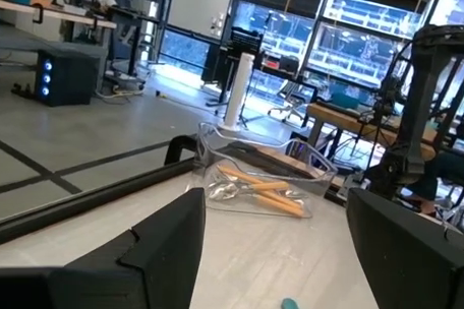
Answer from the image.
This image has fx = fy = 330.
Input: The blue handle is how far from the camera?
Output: ~40.3 centimetres
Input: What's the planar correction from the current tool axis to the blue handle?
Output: 4.2 centimetres right and 26.7 centimetres down
